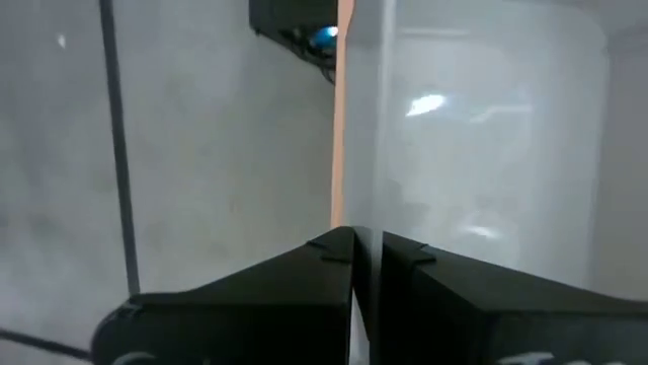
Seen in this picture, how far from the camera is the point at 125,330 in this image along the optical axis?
0.113 ft

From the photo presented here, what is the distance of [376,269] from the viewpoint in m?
0.08

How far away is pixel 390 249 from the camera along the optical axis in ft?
0.24

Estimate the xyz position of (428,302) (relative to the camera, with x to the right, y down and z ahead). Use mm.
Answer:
(16, 19, 53)

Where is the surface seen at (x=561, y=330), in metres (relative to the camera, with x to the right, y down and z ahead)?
(0.025, 0.015, 0.034)

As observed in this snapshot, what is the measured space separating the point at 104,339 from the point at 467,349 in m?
0.04

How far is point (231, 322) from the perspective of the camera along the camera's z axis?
35 millimetres

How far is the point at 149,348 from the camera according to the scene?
0.04 metres

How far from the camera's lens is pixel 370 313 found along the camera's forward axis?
0.09 m

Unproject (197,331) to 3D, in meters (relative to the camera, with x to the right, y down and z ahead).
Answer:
(-0.014, 0.015, 0.034)

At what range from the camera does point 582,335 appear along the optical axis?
0.03 metres

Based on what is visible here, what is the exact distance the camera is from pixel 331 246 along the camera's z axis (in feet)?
0.24

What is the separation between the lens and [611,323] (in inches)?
1.35
